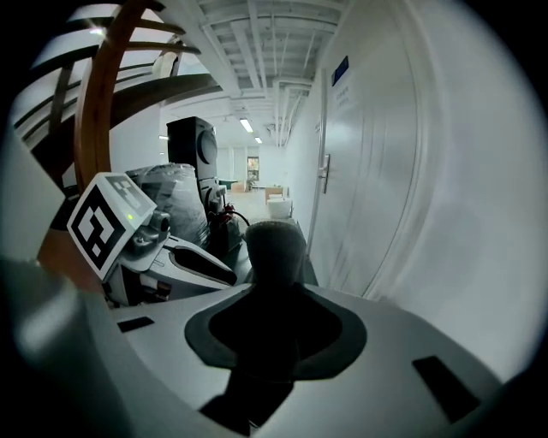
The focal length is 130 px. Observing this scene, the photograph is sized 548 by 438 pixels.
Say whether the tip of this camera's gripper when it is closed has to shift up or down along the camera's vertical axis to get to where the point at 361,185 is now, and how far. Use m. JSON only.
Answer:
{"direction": "up", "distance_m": 0.232}

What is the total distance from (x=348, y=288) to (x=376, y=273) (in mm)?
267

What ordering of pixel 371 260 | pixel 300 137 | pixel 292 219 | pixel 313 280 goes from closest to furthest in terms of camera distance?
pixel 371 260, pixel 313 280, pixel 300 137, pixel 292 219

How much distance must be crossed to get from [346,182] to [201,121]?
196.9 centimetres

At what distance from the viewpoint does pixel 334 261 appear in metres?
0.87

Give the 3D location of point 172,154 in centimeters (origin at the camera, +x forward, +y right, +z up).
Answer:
(134.6, -140.4, 89.1)

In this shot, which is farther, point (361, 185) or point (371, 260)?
point (361, 185)

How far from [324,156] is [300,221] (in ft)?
4.61

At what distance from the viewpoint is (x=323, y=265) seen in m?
1.10

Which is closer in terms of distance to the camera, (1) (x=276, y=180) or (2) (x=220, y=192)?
(2) (x=220, y=192)

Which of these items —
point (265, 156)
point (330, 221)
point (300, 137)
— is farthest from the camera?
point (265, 156)

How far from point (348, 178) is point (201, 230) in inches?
52.10

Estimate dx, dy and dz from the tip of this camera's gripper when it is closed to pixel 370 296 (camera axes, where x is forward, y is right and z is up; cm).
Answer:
(33.4, 41.3, -27.8)

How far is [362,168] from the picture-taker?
55.8 cm

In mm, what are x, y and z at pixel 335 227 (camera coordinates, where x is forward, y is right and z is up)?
(893, 426, -49)

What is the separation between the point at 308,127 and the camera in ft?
5.33

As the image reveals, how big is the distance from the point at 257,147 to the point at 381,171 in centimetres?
578.8

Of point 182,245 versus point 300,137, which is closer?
point 182,245

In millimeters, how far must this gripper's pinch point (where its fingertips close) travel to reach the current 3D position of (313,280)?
1403

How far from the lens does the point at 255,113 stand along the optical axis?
2.85m

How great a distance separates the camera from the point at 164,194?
2.395 feet

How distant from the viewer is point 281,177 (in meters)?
5.55

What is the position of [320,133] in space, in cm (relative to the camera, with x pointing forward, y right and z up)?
(108.4, 42.8, 85.5)

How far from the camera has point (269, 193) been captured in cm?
459.3

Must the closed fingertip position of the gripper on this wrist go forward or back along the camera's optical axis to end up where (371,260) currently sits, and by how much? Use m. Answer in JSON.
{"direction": "forward", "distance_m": 0.377}

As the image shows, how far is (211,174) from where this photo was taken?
6.049 ft

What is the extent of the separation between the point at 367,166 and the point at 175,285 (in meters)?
0.75
